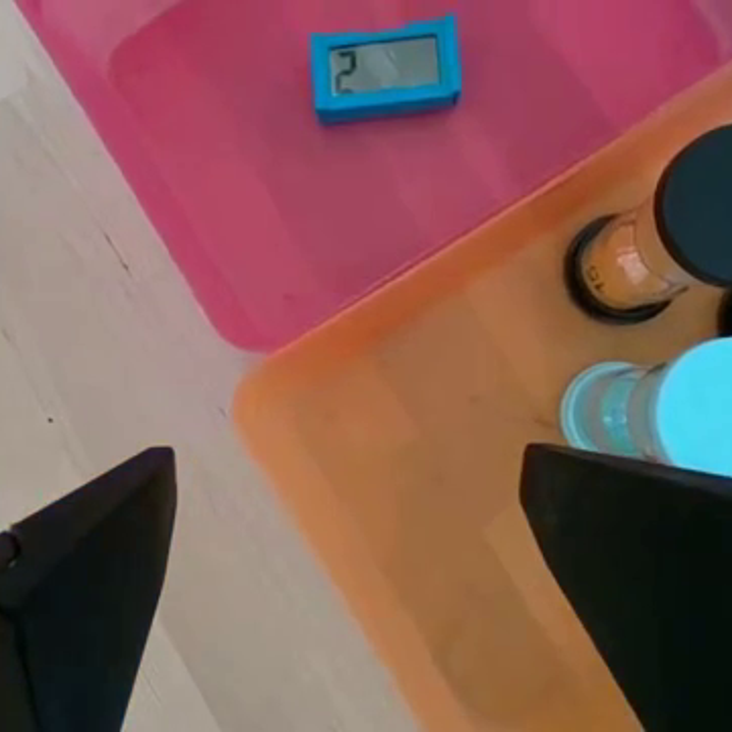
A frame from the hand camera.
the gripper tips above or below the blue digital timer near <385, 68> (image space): below
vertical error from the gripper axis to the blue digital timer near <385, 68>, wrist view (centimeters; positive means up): 7.6
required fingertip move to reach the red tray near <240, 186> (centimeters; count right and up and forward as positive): -3.6, 2.6, 21.6
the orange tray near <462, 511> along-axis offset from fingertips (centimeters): 14.6
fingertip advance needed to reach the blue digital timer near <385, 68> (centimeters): 21.5
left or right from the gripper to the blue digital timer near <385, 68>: right
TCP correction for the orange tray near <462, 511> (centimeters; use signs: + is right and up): 6.0, -10.2
